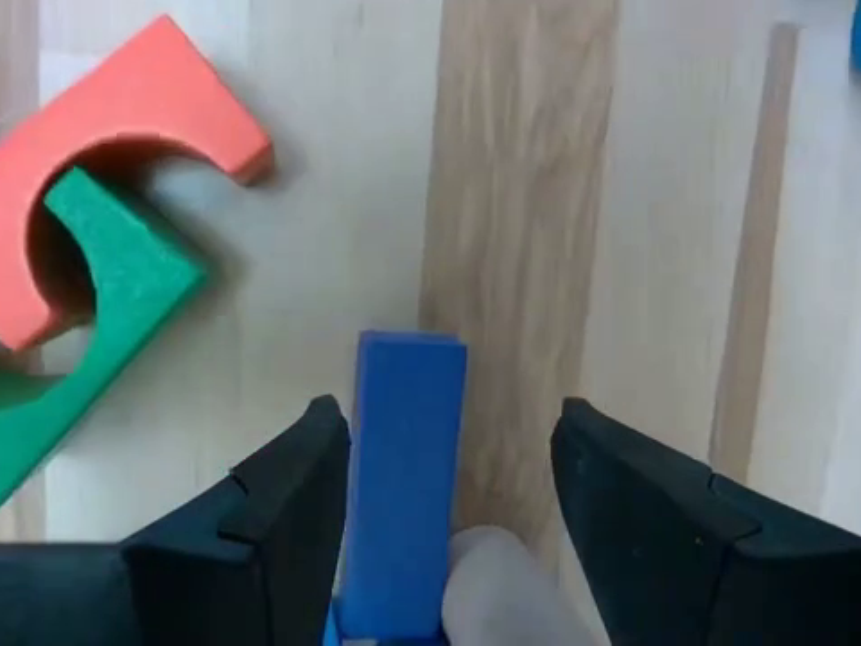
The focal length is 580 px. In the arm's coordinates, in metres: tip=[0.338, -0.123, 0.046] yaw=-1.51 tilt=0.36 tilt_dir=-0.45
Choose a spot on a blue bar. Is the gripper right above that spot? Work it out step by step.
Blue bar: pixel (404, 471)
Where the gripper would land: (419, 406)
Offset right in the image ≈ -0.003 m
Offset up in the image ≈ -0.015 m
Image right, in the arm's axes = (cos(yaw), sin(yaw)) = (cos(-1.51), sin(-1.51)) = (0.061, -0.998)
Image up, in the arm's axes = (-sin(yaw), cos(yaw)) = (0.998, 0.061)
Move = offset right * image right + offset up * image up = -0.003 * (0.061, -0.998) + (-0.015) * (0.998, 0.061) = (-0.015, 0.002) m
Goal = tip + move = (0.338, -0.123) + (-0.015, 0.002) = (0.323, -0.121) m
Distance to move = sqrt((-0.015)^2 + 0.002^2) = 0.015 m
Lined up (within 0.02 m)? 0.015 < 0.02, so yes
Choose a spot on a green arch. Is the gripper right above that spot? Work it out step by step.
Green arch: pixel (135, 291)
Where the gripper would land: (419, 406)
Offset right in the image ≈ -0.056 m
Offset up in the image ≈ 0.026 m
Image right, in the arm's axes = (cos(yaw), sin(yaw)) = (cos(-1.51), sin(-1.51)) = (0.061, -0.998)
Image up, in the arm's axes = (-sin(yaw), cos(yaw)) = (0.998, 0.061)
Move = offset right * image right + offset up * image up = -0.056 * (0.061, -0.998) + 0.026 * (0.998, 0.061) = (0.023, 0.057) m
Goal = tip + move = (0.338, -0.123) + (0.023, 0.057) = (0.361, -0.066) m
Distance to move = sqrt(0.023^2 + 0.057^2) = 0.061 m
Lined up (within 0.02 m)? 0.061 >= 0.02, so no
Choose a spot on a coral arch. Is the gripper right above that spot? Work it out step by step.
Coral arch: pixel (85, 121)
Where the gripper would land: (419, 406)
Offset right in the image ≈ -0.064 m
Offset up in the image ≈ 0.055 m
Image right, in the arm's axes = (cos(yaw), sin(yaw)) = (cos(-1.51), sin(-1.51)) = (0.061, -0.998)
Image up, in the arm's axes = (-sin(yaw), cos(yaw)) = (0.998, 0.061)
Move = offset right * image right + offset up * image up = -0.064 * (0.061, -0.998) + 0.055 * (0.998, 0.061) = (0.051, 0.067) m
Goal = tip + move = (0.338, -0.123) + (0.051, 0.067) = (0.389, -0.056) m
Distance to move = sqrt(0.051^2 + 0.067^2) = 0.084 m
Lined up (within 0.02 m)? 0.084 >= 0.02, so no
